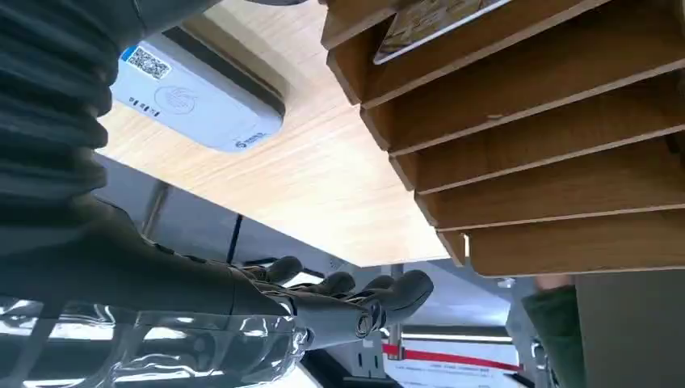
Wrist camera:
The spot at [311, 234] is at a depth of 57.4 centimeters.
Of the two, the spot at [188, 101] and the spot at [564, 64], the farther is the spot at [188, 101].
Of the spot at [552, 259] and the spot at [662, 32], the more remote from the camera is the spot at [552, 259].
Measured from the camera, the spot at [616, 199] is 13.8 centimeters away.
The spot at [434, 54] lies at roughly 12.9 centimeters from the camera.
